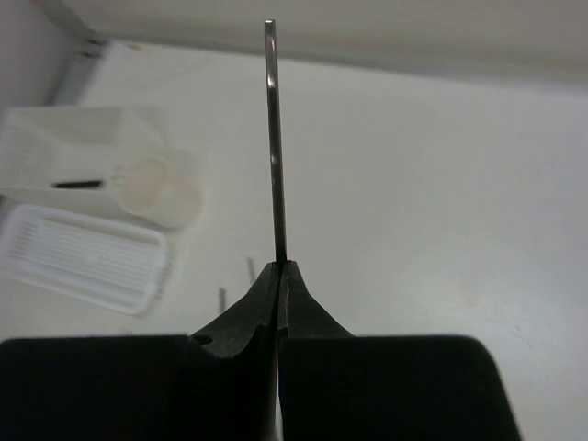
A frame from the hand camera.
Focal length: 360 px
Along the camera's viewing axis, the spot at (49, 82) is seventy-three centimetres out.
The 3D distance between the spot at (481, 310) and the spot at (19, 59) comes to eighty-six centimetres.
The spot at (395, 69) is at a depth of fifty centimetres.
